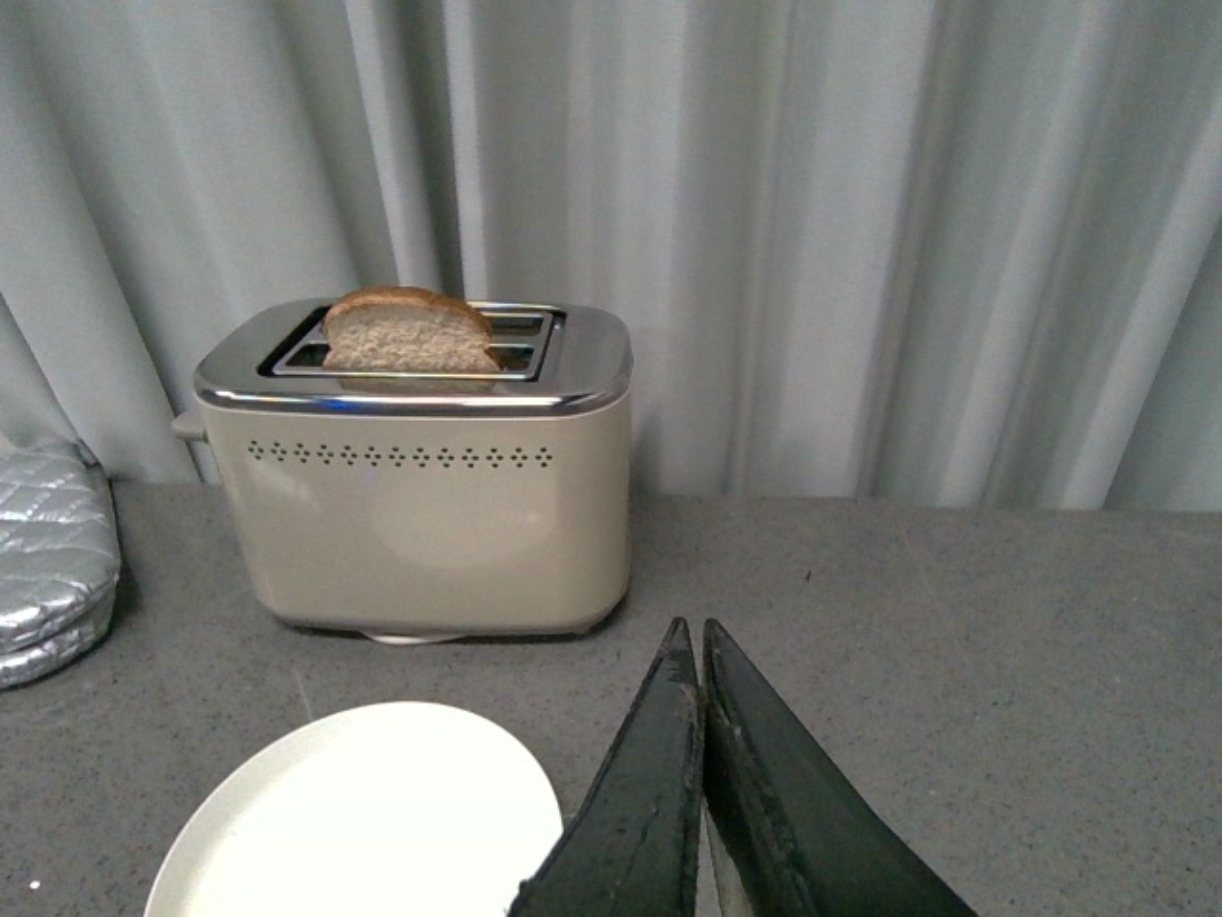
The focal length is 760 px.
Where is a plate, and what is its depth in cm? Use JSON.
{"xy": [388, 807], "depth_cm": 38.9}
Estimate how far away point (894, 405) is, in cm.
63.8
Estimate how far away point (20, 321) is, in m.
0.568
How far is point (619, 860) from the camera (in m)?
0.061
